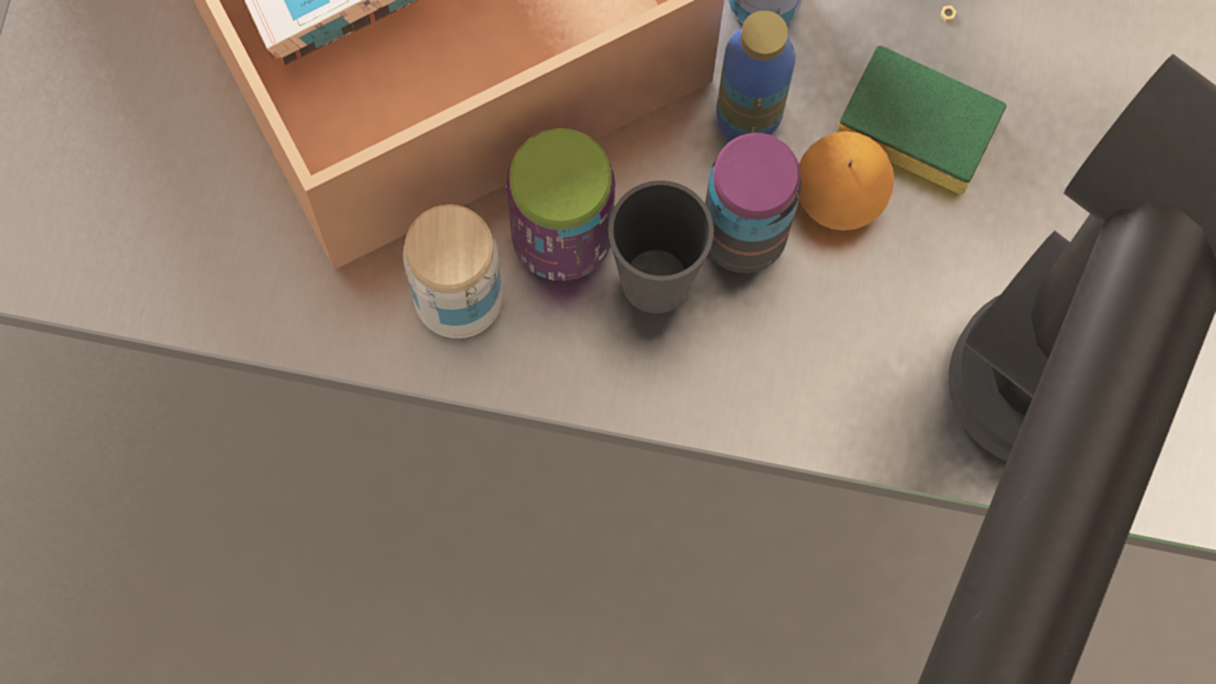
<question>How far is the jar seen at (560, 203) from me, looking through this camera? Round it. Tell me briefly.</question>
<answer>Approximately 5 ft.</answer>
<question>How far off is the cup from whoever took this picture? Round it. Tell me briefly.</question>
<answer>5 ft from the camera.</answer>
